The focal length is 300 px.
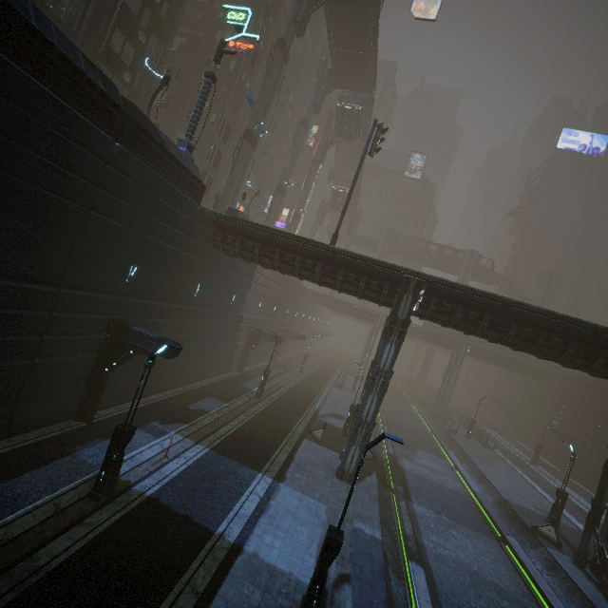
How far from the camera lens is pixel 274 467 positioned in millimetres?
15797

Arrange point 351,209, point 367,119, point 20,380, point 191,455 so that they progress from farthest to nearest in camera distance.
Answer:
point 351,209, point 367,119, point 191,455, point 20,380

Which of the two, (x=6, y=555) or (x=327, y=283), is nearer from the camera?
(x=6, y=555)

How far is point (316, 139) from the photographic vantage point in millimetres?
61344

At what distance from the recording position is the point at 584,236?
68438 mm

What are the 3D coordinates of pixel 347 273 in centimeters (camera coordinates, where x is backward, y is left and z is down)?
(-1747, -248, -177)

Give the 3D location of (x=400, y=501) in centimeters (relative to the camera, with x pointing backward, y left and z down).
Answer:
(-1767, -561, 1146)

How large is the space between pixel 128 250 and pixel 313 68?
54502 millimetres

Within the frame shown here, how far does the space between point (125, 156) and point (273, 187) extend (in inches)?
1660

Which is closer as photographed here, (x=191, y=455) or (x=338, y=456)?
(x=191, y=455)

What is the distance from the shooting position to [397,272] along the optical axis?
1758 cm

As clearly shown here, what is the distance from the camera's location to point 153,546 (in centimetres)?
916

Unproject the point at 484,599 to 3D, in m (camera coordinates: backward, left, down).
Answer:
(-13.30, -7.92, 12.95)

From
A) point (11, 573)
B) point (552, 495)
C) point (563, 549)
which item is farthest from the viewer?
point (552, 495)

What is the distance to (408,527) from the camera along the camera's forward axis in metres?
15.4

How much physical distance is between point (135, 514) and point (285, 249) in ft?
45.7

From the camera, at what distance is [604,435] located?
33.8m

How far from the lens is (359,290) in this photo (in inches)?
686

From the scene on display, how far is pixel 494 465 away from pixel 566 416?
19156 millimetres

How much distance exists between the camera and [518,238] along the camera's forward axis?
255 feet

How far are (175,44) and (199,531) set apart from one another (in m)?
41.7

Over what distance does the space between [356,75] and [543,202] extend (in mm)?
59139

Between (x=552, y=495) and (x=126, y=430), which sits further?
(x=552, y=495)
